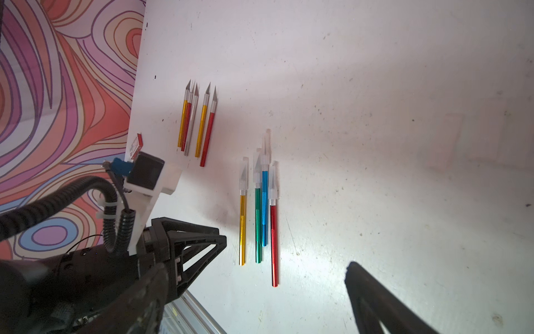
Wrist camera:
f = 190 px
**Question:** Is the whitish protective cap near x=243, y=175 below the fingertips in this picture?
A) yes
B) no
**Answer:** B)

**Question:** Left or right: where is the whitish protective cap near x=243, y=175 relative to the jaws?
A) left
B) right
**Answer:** A)

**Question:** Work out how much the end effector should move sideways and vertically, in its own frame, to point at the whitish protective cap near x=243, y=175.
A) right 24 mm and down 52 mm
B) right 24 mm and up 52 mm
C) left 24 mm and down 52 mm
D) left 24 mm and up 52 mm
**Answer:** C)

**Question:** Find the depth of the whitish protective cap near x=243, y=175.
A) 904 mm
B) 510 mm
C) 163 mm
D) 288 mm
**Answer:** D)

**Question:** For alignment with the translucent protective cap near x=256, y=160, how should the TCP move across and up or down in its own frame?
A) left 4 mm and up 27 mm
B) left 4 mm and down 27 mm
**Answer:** B)

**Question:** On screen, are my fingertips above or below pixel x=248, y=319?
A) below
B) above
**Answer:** B)

